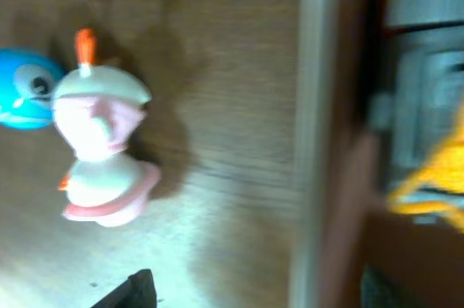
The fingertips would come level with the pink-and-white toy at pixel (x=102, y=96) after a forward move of 131 millimeters.
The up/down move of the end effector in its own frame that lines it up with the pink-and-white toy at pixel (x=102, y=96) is 24 millimeters up.
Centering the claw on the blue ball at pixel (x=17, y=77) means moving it 164 millimeters to the left and 30 millimeters up.
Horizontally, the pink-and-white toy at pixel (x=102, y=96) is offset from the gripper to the left.
